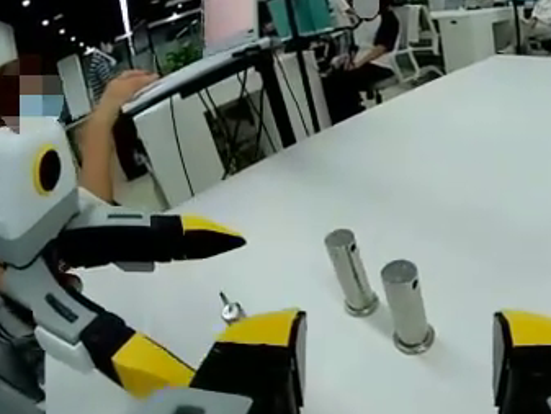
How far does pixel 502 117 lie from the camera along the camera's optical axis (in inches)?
16.69

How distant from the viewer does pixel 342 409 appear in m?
0.18

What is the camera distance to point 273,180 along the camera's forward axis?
1.569 ft

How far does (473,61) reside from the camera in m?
2.57

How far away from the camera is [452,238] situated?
263 millimetres

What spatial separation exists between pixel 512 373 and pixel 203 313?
26.4 centimetres

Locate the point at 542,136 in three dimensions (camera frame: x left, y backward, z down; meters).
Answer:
(-0.337, -0.340, -0.085)

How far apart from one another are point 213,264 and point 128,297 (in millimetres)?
108

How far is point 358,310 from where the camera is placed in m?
0.23

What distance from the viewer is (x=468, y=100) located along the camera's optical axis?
52.4 centimetres

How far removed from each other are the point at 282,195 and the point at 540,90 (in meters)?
0.51

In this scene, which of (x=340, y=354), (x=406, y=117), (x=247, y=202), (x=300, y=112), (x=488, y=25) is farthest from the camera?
(x=488, y=25)

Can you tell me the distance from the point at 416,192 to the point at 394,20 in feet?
7.39

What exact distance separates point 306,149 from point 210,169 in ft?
5.01

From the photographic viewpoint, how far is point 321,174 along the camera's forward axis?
45.1 cm

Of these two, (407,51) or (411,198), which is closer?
(411,198)

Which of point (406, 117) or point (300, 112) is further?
point (300, 112)

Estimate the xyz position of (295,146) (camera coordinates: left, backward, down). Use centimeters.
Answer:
(-3.2, -57.0, -10.0)

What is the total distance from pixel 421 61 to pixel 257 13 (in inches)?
119.44

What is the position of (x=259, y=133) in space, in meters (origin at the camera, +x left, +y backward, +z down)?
(0.123, -2.384, -0.503)

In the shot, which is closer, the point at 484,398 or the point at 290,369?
the point at 290,369

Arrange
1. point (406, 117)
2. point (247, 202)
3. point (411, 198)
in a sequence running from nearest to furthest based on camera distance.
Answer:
1. point (411, 198)
2. point (247, 202)
3. point (406, 117)

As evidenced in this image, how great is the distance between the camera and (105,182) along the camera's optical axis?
20.08 inches
